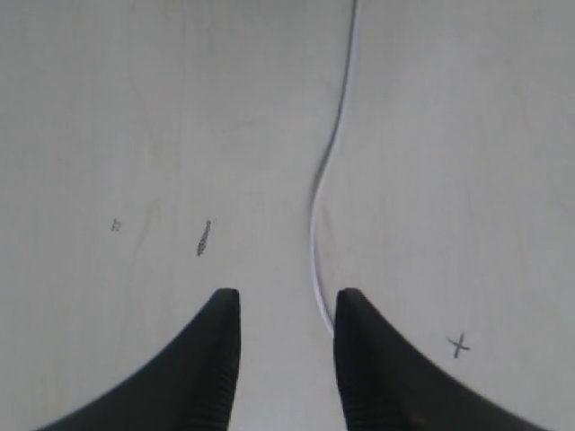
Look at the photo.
Q: lateral/vertical alignment correction for the small pen cross at (458, 346)
a. 69 mm left / 47 mm down b. 69 mm left / 47 mm up c. 69 mm right / 47 mm down d. 69 mm right / 47 mm up
A: c
Q: how far is the small pen cross at (458, 346) in front of gripper along the direction its pointing
a. 48 mm b. 77 mm
A: a
